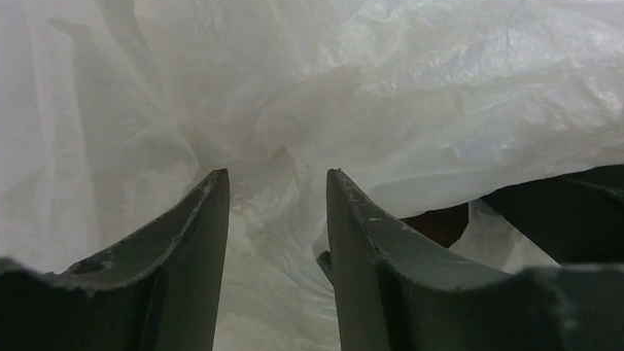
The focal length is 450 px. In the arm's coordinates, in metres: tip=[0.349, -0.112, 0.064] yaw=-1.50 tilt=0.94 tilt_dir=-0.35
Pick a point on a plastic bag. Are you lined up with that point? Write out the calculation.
Plastic bag: at (119, 34)
Spot straight below the gripper: (232, 167)
Gap right in the image ≈ -0.040 m
Gap up in the image ≈ 0.053 m
Image right, in the arm's axes = (cos(yaw), sin(yaw)) = (cos(-1.50), sin(-1.50)) = (0.071, -0.997)
Image up, in the arm's axes = (-sin(yaw), cos(yaw)) = (0.997, 0.071)
Move = gap right · image right + gap up · image up = -0.040 · (0.071, -0.997) + 0.053 · (0.997, 0.071) = (0.050, 0.044) m
New position = tip + move = (0.349, -0.112) + (0.050, 0.044) = (0.399, -0.068) m
Length of the move = √(0.050² + 0.044²) = 0.067 m
Lined up (within 0.02 m)? 0.067 ≥ 0.02, so no
